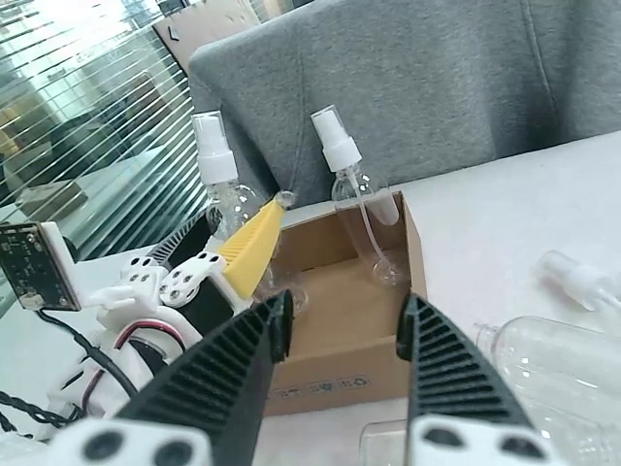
Query: Point x=519, y=145 is how far from the camera?
Result: I'd say 502 mm.
Query: how far away is point x=519, y=145 from point x=56, y=396
Result: About 493 mm, straight-line.
Query: What is the depth value of point x=125, y=372?
Result: Estimated at 202 mm.
